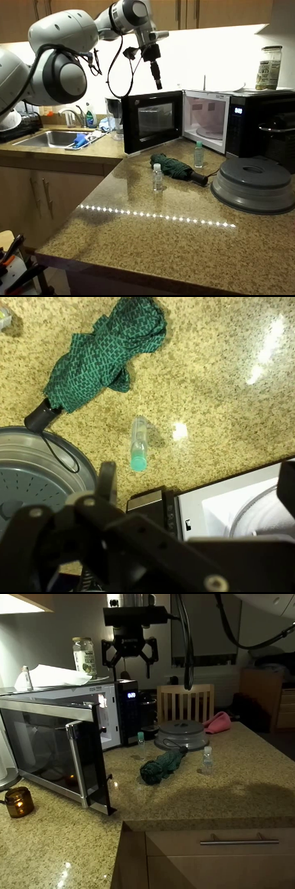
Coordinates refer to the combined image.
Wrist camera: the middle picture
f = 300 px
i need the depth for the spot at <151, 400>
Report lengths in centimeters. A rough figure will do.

50 cm

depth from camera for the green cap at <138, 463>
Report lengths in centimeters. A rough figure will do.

43 cm

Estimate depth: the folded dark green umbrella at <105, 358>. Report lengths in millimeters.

398 mm

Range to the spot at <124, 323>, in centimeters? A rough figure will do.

37 cm

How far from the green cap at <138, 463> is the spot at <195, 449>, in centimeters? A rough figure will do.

16 cm

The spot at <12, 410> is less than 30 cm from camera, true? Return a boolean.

false

